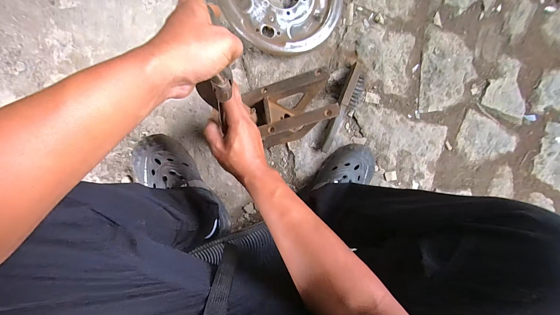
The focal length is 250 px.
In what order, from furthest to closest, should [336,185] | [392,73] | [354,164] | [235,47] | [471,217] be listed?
1. [392,73]
2. [354,164]
3. [336,185]
4. [471,217]
5. [235,47]

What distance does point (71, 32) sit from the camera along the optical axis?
0.576 m

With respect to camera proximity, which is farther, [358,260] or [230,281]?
[230,281]

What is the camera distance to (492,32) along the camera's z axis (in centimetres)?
69.0

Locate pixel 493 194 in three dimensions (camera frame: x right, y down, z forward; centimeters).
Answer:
(59.5, 10.3, 70.3)

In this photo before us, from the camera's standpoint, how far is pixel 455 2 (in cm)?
67.9

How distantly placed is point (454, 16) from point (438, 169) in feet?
1.359

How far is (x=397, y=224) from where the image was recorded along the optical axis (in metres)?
0.354

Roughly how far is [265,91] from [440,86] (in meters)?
0.487

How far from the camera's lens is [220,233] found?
532mm

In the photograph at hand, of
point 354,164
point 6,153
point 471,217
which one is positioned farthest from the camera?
point 354,164

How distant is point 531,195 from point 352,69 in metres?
0.635

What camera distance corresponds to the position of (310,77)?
0.462 metres

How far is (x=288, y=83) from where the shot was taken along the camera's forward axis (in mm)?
480

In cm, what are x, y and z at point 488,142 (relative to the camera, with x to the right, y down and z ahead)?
(56.8, -4.0, 69.1)

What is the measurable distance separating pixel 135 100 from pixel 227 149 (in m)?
0.160

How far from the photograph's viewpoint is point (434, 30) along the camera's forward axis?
67.0 cm

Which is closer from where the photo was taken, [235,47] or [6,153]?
[6,153]

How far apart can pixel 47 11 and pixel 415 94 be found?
89.3cm

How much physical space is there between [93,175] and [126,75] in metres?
0.503

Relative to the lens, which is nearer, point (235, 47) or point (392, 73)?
point (235, 47)

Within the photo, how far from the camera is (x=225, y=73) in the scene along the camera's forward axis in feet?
0.943

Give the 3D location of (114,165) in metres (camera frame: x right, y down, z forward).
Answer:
(-0.383, 0.018, 0.586)
